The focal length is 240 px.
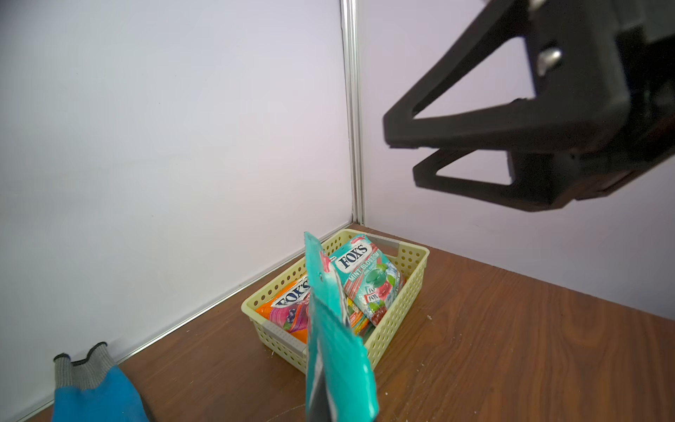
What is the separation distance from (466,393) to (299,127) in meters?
0.581

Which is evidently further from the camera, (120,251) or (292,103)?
(292,103)

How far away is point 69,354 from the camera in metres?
0.378

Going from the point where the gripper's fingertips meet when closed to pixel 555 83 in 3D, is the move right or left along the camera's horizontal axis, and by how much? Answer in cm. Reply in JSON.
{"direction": "right", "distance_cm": 6.8}

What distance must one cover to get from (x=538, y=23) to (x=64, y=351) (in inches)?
24.89

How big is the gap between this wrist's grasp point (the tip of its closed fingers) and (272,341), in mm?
317

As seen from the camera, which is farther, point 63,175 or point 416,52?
point 416,52

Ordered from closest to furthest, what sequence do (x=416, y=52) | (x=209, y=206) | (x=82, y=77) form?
(x=82, y=77) → (x=209, y=206) → (x=416, y=52)

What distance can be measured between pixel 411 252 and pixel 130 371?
531mm

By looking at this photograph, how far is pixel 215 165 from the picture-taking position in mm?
468

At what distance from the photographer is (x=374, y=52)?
590mm

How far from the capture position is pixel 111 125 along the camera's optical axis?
0.350m

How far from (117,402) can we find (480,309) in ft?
1.880

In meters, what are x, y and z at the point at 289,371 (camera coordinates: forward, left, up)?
(0.360, 0.073, -0.202)

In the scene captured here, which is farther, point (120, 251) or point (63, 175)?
point (120, 251)

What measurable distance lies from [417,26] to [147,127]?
21.79 inches

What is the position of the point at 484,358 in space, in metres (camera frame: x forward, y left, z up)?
(0.352, -0.218, -0.178)

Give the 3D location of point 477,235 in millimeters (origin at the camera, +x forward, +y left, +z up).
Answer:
(572, -336, -14)

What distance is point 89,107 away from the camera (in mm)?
330

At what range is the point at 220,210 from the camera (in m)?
0.498

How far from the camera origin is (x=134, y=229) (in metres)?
0.402

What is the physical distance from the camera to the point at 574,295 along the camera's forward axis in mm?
440

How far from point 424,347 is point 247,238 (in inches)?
16.72

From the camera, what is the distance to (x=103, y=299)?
1.299ft

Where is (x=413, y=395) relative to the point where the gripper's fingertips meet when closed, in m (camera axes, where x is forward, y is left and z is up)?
(0.221, -0.100, -0.156)

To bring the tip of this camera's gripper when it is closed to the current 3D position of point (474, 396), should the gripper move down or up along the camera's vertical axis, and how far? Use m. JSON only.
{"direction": "down", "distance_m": 0.153}

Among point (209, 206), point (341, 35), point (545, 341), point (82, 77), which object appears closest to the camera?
point (82, 77)
